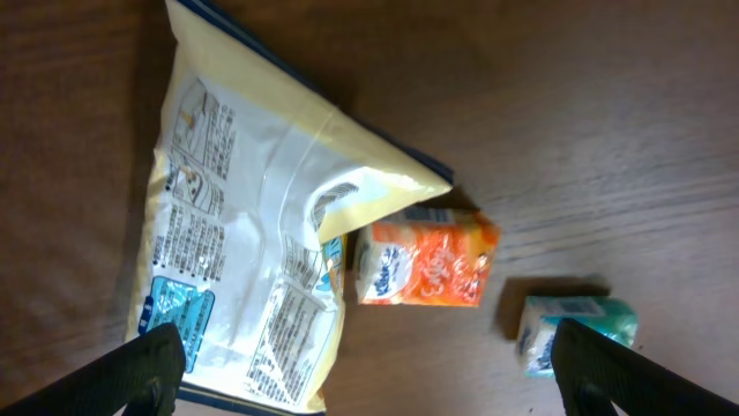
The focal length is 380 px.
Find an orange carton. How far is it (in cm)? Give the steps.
Location: (427, 247)
Edge pixels: (356, 254), (492, 257)
Size in pixels = sqrt((492 - 356)^2 + (257 - 254)^2) = 136 px
Actual size ≈ 7.6 cm
Distance from the camera = focal length * actual size / size in pixels = 380 * 7.6 / 136 = 21.2 cm
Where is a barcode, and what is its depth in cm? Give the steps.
Location: (342, 190)
Edge pixels: (312, 219), (349, 184)
Size in pixels = sqrt((349 - 312)^2 + (219 - 184)^2) = 51 px
Actual size ≈ 2.1 cm
Distance from the camera = focal length * actual size / size in pixels = 380 * 2.1 / 51 = 15.6 cm
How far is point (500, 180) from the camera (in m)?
0.22
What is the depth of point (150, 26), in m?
0.16
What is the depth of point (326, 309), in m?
0.18
